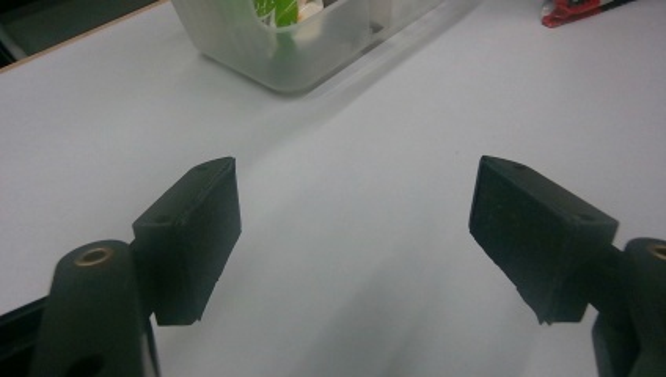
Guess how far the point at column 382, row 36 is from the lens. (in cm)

Close to 27 centimetres.

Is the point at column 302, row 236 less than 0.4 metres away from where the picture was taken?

Yes

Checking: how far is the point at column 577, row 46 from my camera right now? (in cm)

That's 25 centimetres.

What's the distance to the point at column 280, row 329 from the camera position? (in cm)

Somewhere near 13 centimetres.

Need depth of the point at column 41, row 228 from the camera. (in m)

I'd estimate 0.18 metres.

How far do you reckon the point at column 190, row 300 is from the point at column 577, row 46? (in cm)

Around 31 centimetres, point to point.

